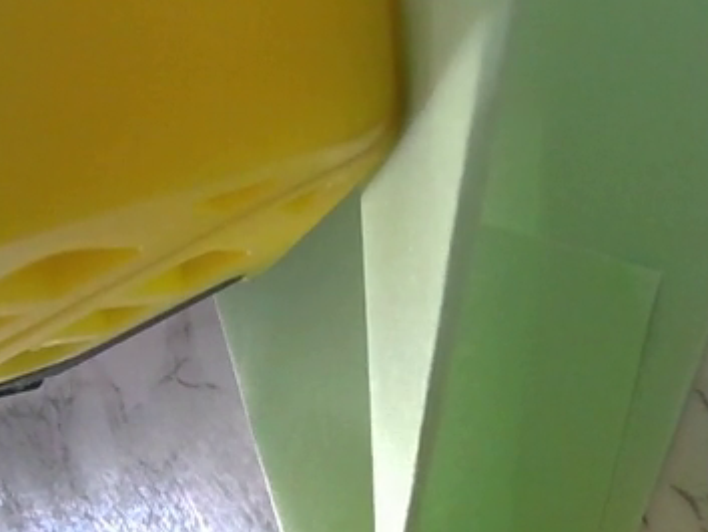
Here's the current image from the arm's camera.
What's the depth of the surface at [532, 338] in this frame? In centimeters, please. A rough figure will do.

That's 8 centimeters.

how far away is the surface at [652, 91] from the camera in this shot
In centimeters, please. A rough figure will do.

About 8 centimeters.

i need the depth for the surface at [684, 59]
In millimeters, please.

It's about 75 millimeters away.

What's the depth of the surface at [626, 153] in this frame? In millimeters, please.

79 millimeters.

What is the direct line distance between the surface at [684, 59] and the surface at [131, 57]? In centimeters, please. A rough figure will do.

My estimate is 5 centimeters.

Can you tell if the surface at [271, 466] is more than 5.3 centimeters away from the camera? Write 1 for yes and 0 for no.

1

